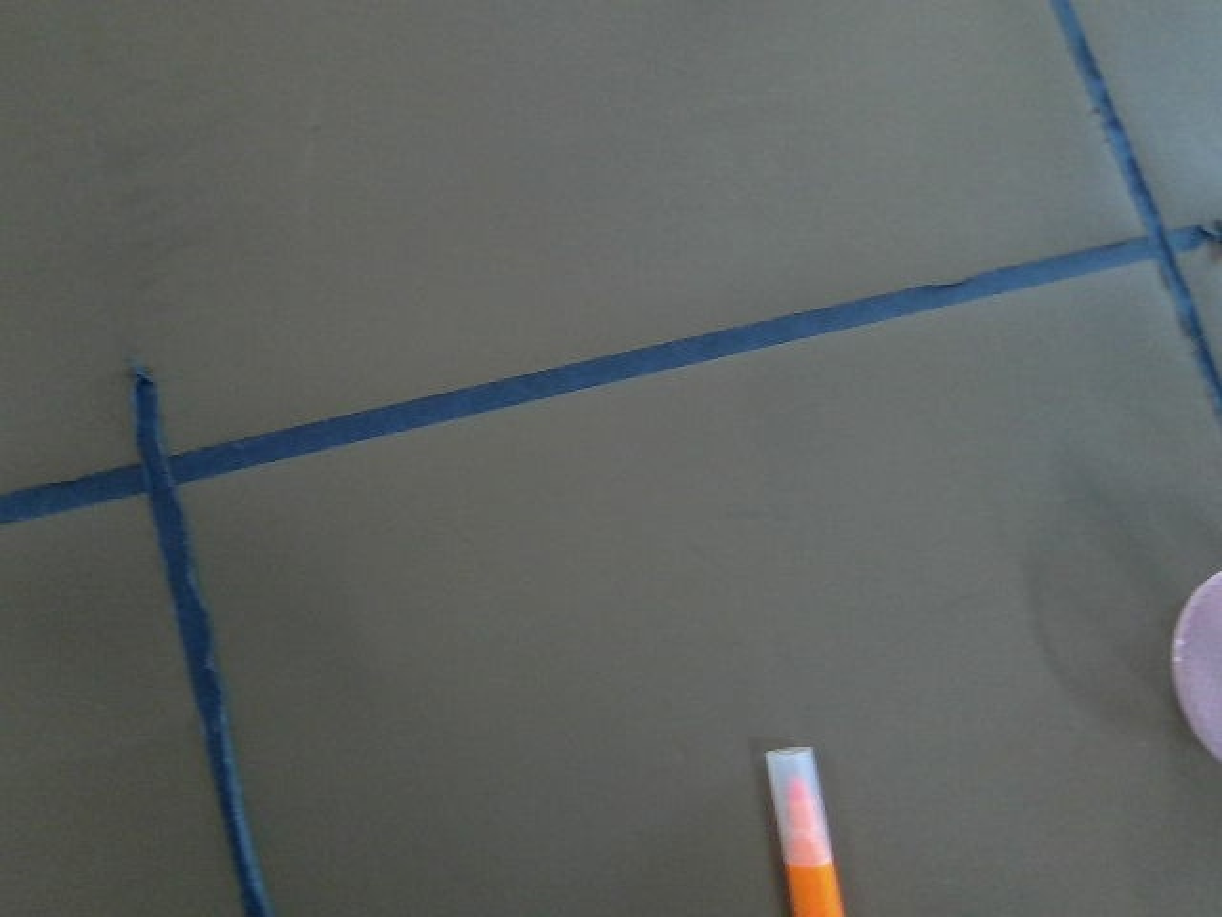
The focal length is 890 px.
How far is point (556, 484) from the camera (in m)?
0.31
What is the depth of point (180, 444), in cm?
29.5
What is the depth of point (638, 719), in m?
0.30
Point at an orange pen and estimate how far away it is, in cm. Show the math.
Pixel: (791, 765)
Opposite edges: (780, 838), (825, 829)
Span in the image = √((825 - 780)² + (838 - 829)²) = 46 px
True span ≈ 1.6 cm
Depth = focal length · true span / span in the image = 890 · 1.6 / 46 = 31.0 cm
